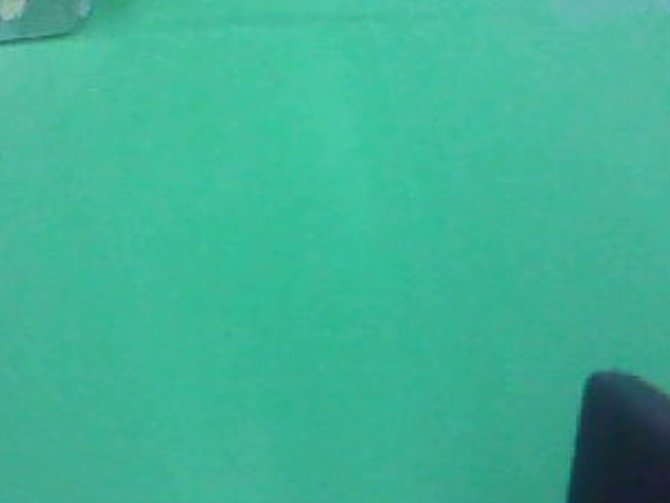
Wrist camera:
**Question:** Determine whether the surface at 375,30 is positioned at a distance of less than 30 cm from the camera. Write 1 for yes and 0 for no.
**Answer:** 0

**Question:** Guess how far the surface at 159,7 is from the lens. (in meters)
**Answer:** 0.426 m.

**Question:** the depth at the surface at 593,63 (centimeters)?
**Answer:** 42.6 cm.

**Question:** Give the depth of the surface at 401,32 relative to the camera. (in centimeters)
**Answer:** 42.7 cm.

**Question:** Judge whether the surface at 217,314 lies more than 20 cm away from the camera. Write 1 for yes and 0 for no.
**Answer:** 1

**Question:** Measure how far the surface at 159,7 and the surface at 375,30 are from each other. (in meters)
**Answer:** 0.085 m.

